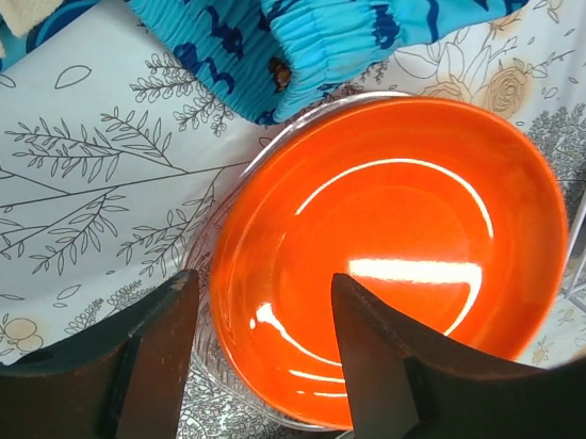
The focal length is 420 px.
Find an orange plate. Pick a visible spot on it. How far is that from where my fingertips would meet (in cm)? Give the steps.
Where the fingertips would meet: pixel (263, 281), depth ~ 14.9 cm
Orange plate: pixel (421, 197), depth ~ 18.6 cm
Forward = object depth - fingertip depth = 18.6 - 14.9 = 3.7 cm
Right of the fingertips ~ 7.0 cm
Down from the fingertips ~ -3.3 cm
Total distance = sqrt(forward**2 + right**2 + down**2) = sqrt(3.7**2 + 7.0**2 + (-3.3)**2) = 8.6 cm
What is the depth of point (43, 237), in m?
0.141
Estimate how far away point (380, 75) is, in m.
0.166
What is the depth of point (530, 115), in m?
0.211
